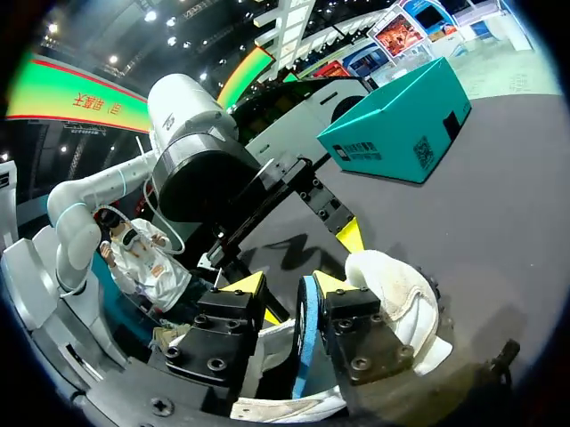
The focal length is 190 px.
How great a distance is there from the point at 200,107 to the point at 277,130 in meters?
2.352

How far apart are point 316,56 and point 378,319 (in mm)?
8281

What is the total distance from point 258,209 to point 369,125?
0.783ft

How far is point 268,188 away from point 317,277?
80mm

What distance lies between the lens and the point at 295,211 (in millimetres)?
643

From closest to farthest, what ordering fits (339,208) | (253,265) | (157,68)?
(339,208)
(253,265)
(157,68)

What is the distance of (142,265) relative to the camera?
93.1cm

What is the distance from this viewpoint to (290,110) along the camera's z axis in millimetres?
2312

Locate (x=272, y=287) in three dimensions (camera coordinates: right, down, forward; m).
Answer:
(-0.033, 0.170, 0.361)

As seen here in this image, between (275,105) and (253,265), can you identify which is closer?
(253,265)

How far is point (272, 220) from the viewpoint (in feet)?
2.518

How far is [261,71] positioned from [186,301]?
22.319 feet

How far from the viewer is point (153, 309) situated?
140.9cm

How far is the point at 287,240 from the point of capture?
0.500 m

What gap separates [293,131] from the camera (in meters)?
2.384

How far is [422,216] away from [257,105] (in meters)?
2.659

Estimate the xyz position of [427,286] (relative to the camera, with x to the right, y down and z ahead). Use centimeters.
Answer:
(8.2, 4.9, 8.2)

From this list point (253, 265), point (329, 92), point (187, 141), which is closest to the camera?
point (187, 141)

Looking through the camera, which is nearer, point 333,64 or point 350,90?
point 350,90

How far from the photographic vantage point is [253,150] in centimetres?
237.4

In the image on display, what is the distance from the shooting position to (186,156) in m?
0.101

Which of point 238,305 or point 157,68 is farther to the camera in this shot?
point 157,68

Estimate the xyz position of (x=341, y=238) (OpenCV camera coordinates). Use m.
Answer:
(0.038, 0.024, 0.131)
